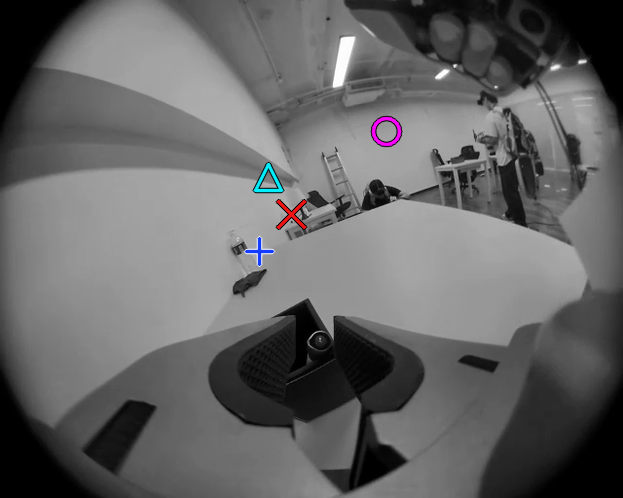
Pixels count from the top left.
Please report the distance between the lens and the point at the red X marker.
6.7 ft
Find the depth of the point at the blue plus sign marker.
2.9 ft
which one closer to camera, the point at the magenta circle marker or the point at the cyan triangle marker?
the point at the cyan triangle marker
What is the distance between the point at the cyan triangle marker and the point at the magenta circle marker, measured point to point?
11.8 ft
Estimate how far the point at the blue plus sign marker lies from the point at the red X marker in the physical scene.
4.1 ft
